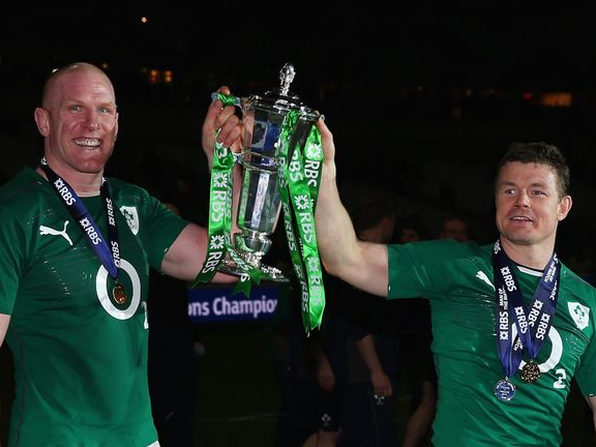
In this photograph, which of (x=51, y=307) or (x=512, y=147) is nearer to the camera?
(x=51, y=307)

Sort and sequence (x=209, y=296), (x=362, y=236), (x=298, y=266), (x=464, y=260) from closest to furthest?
(x=298, y=266)
(x=464, y=260)
(x=362, y=236)
(x=209, y=296)

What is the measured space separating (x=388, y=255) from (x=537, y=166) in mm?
647

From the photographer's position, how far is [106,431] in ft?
10.6

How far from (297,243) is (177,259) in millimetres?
759

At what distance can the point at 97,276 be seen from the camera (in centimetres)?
325

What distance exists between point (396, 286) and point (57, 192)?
48.3 inches

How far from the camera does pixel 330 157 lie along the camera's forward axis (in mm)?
3082

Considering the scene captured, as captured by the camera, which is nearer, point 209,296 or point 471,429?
point 471,429

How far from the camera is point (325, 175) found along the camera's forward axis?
3132 millimetres

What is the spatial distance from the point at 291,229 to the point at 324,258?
31cm

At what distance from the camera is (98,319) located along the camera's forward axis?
10.6 feet

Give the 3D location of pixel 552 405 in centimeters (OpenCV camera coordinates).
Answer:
(93, 66, 362)

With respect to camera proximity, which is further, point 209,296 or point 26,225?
point 209,296

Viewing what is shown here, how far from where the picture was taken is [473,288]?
3640 millimetres

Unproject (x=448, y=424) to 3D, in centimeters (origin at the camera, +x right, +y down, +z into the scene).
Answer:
(54, 72, 355)

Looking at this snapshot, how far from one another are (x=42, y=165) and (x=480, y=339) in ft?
5.48

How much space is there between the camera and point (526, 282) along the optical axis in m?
3.68

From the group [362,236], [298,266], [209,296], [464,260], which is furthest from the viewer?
[209,296]

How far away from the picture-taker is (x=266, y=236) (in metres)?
3.02

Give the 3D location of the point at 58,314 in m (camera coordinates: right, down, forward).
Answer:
(-0.77, 0.29, 3.18)

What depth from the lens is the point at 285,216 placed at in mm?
3113

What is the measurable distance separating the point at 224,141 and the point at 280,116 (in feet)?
1.00
